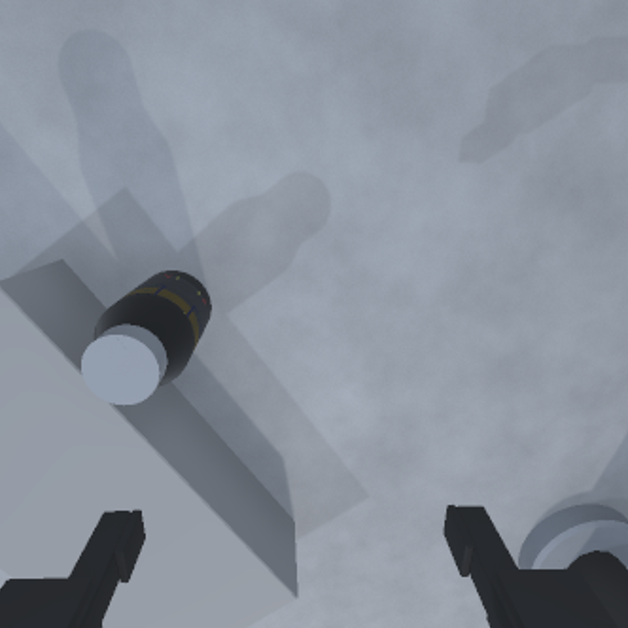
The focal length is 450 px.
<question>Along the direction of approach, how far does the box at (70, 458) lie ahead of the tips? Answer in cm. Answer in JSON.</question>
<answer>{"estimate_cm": 9.5}</answer>
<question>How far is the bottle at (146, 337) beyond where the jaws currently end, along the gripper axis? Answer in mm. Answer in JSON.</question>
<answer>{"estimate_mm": 73}</answer>
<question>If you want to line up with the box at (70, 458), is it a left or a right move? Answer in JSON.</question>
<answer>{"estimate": "left"}</answer>
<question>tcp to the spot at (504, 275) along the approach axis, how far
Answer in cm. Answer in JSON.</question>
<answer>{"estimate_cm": 17.1}</answer>
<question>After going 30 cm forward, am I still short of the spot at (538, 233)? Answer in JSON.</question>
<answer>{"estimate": false}</answer>
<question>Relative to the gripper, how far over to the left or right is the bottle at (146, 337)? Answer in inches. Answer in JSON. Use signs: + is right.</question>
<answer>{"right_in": -2.3}</answer>
